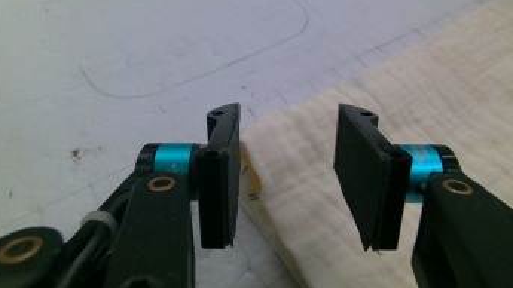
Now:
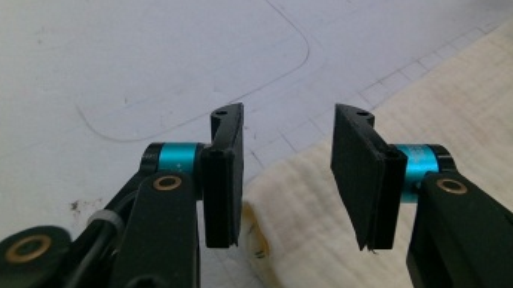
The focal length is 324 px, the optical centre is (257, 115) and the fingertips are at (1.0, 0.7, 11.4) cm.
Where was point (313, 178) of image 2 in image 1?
[306, 126]
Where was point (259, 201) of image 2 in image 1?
[253, 141]
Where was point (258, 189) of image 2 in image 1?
[252, 130]
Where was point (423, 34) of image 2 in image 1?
[422, 6]
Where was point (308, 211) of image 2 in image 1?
[302, 157]
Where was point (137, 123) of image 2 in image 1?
[137, 82]
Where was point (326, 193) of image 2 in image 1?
[319, 140]
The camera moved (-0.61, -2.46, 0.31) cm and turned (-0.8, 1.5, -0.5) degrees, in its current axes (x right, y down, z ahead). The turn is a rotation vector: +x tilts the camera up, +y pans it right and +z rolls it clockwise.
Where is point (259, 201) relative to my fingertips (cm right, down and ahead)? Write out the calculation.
In image 1: (253, 141)
Lens distortion: small
With the camera's turn undone = (253, 141) rotated by (0.8, -1.5, 0.5) degrees = (244, 136)
Shift in y = 136 - 201 = -65 px
Pixels from centre = 136 - 115 = 21 px
Depth = (focal length · move down - pixels from centre · move ahead) / shift = (324 · (-2.46) - 21 · 0.31) / (-65) = (-797.04 - 6.51) / (-65) = -803.55 / (-65) = 12.4 cm
Right of the camera = (x - centre x) · depth / focal length = (259 - 257) · 12.4 / 324 = 0.1 cm
Down from the camera = (y - centre y) · depth / focal length = (201 - 115) · 12.4 / 324 = 3.3 cm
Offset = (right, down, depth) - fingertips = (0.1, 3.3, 12.4) - (1.0, 0.7, 11.4) = (-0.9, 2.6, 1.0) cm
Would closing now pinch that exact spot? no
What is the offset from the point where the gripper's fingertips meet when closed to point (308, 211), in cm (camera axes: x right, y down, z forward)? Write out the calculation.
In image 1: (302, 157)
Lens distortion: small
With the camera's turn undone = (302, 157) rotated by (0.8, -1.5, 0.5) degrees = (293, 153)
Shift in y = 153 - 211 = -58 px
Pixels from centre = 153 - 115 = 38 px
Depth = (focal length · move down - pixels from centre · move ahead) / shift = (324 · (-2.46) - 38 · 0.31) / (-58) = (-797.04 - 11.78) / (-58) = -808.82 / (-58) = 13.9 cm
Right of the camera = (x - centre x) · depth / focal length = (308 - 257) · 13.9 / 324 = 2.2 cm
Down from the camera = (y - centre y) · depth / focal length = (211 - 115) · 13.9 / 324 = 4.1 cm
Offset = (right, down, depth) - fingertips = (2.2, 4.1, 13.9) - (1.0, 0.7, 11.4) = (1.2, 3.4, 2.5) cm
Would closing now pinch that exact spot? no
